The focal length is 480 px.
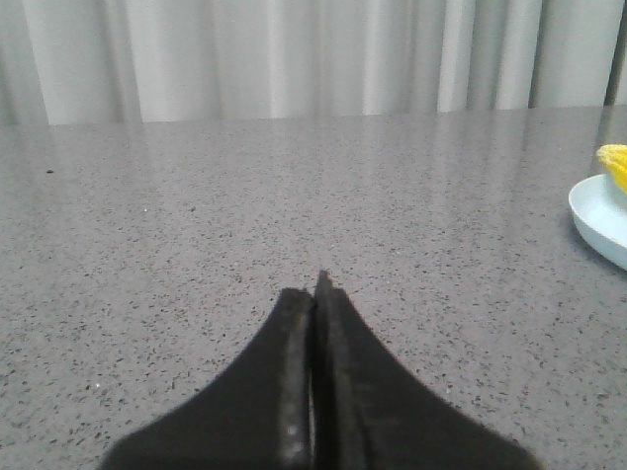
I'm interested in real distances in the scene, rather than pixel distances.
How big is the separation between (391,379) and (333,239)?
0.259 metres

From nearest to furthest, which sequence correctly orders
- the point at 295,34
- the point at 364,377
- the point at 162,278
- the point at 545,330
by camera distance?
the point at 364,377
the point at 545,330
the point at 162,278
the point at 295,34

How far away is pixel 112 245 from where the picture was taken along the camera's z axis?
33.7 centimetres

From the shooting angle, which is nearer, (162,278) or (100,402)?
(100,402)

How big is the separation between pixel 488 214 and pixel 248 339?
0.712ft

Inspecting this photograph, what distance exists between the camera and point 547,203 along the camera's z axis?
0.385 m

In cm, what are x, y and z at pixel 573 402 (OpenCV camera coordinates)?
(10.6, 6.8, 20.3)

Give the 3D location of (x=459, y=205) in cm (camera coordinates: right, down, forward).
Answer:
(11.6, -2.3, 38.4)

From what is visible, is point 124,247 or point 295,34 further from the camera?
point 295,34

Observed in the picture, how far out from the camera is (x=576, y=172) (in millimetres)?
449

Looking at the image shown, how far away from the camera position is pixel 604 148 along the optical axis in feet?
1.252

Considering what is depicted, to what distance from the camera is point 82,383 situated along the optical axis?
0.219 m

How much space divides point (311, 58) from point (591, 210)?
0.429 m

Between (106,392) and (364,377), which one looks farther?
(106,392)

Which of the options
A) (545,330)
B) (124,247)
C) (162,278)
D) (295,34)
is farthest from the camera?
(295,34)

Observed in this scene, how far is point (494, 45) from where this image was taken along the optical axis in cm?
67.2

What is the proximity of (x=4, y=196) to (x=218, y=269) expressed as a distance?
24.7 cm

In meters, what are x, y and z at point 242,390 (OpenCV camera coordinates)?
(-0.011, 0.023, 0.074)

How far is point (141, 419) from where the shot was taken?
200mm

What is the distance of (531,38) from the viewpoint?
65.8 centimetres

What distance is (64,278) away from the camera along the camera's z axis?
0.980ft

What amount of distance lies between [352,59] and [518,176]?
318mm

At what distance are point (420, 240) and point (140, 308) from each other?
0.601ft
